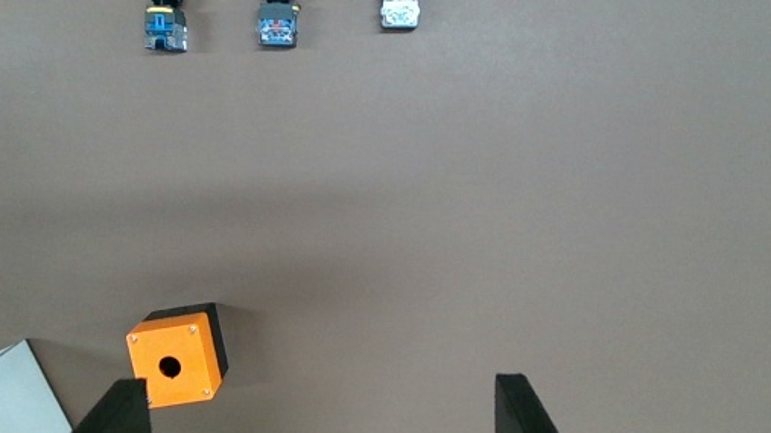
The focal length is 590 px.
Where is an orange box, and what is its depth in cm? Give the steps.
Location: (177, 348)
Edge pixels: (133, 365), (224, 347)
Size in pixels = √((224 − 133)² + (365 − 347)²) = 93 px
Actual size ≈ 8.9 cm
Depth = focal length × actual size / size in pixels = 590 × 8.9 / 93 = 56.5 cm
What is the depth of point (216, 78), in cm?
59.4
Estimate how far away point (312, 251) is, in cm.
61.5
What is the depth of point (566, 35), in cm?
58.1
